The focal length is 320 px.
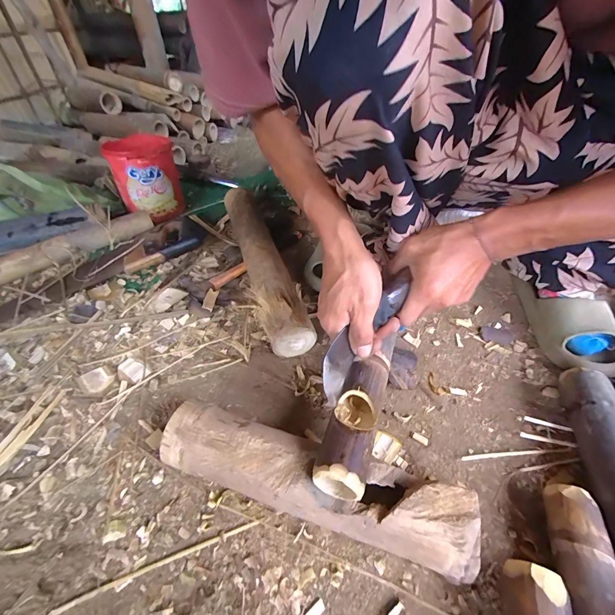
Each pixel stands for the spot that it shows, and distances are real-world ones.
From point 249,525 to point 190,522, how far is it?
0.198 ft

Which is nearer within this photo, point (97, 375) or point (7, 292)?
point (97, 375)

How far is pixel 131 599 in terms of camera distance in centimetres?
27.7

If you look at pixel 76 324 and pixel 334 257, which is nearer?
pixel 334 257

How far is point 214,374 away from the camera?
442 millimetres

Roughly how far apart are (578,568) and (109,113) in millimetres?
1480

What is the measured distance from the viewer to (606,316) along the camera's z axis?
17.67 inches

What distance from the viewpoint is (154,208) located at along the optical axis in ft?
2.339

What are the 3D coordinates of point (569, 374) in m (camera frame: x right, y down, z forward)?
(0.326, 0.084, 0.392)

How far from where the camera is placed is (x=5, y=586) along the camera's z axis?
289 mm

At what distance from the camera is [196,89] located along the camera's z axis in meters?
1.113

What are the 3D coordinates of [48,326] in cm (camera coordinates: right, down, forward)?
(-39.8, 3.0, 48.4)

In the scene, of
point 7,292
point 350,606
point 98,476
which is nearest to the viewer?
point 350,606

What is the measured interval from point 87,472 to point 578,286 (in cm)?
66.9

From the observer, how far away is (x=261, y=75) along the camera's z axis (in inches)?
11.04

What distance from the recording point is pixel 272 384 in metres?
0.430

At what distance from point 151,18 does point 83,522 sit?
2260 mm

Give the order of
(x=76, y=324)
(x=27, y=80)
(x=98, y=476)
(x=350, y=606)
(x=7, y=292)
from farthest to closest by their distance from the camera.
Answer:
(x=27, y=80) → (x=7, y=292) → (x=76, y=324) → (x=98, y=476) → (x=350, y=606)

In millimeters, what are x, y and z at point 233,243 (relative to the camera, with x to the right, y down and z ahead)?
(-158, -136, 675)

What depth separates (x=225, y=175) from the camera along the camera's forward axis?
933 millimetres

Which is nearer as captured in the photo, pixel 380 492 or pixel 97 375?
pixel 380 492

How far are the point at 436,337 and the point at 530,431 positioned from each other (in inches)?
6.43

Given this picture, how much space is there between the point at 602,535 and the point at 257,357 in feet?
1.315
